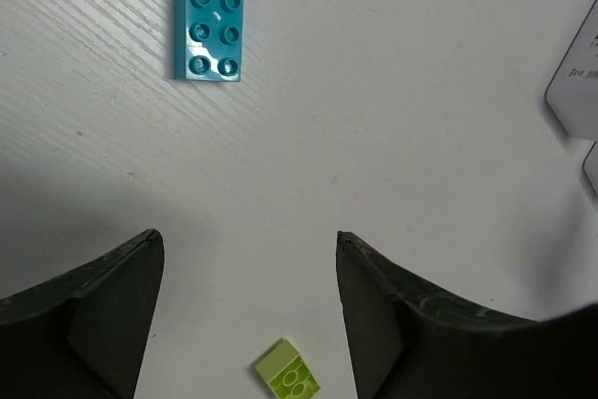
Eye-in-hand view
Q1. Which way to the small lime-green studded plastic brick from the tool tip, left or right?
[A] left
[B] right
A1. B

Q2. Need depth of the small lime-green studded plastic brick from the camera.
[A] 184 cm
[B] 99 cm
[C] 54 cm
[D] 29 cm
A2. D

